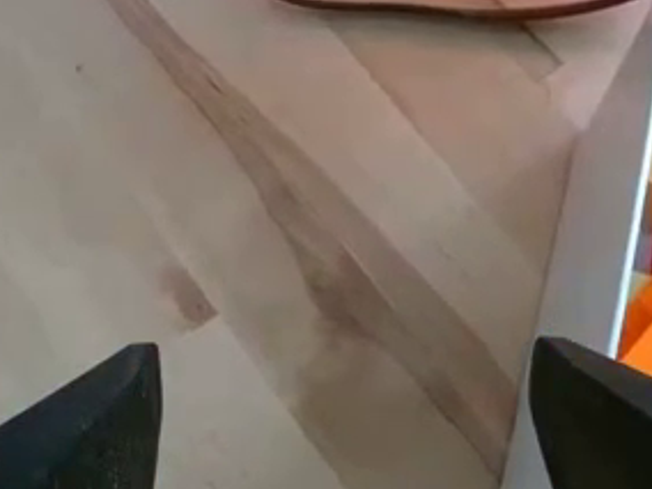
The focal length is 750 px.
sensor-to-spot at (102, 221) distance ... 23.7 centimeters
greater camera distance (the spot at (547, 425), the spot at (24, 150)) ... the spot at (24, 150)
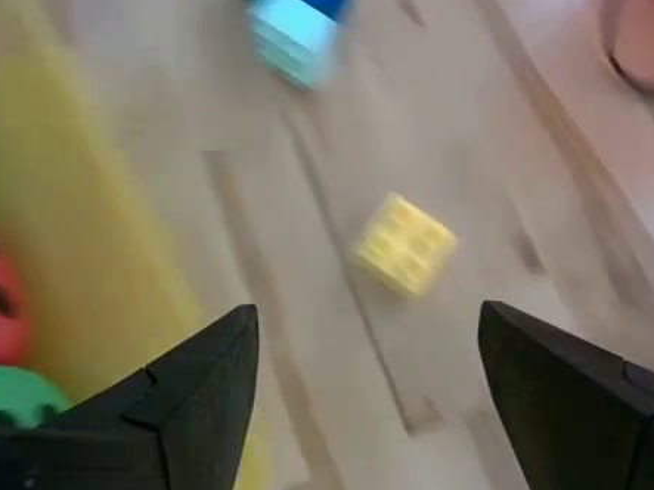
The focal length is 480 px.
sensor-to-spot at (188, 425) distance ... 6.7 centimeters
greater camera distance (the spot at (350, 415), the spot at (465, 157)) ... the spot at (465, 157)
